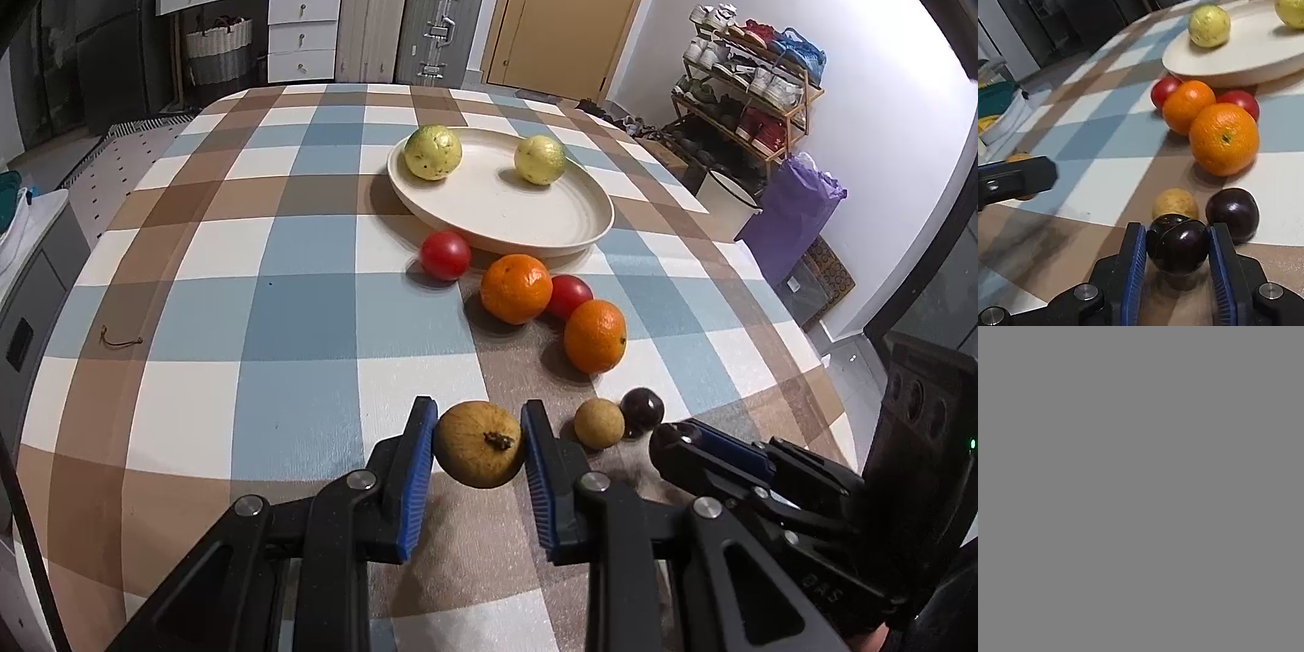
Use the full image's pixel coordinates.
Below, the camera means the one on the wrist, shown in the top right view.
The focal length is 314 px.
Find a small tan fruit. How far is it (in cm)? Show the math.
Position in the image: (1175, 204)
Endpoints: (1153, 203), (1197, 203)
Size in pixels = 1197 − 1153 = 44 px
Physical size ≈ 2.3 cm
Distance from the camera = focal length × physical size ÷ size in pixels = 314 × 2.3 ÷ 44 = 16.4 cm
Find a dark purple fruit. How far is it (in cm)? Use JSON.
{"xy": [1178, 243], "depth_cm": 11.7}
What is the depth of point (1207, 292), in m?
0.136
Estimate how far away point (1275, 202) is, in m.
0.159
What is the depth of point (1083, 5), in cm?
217.1
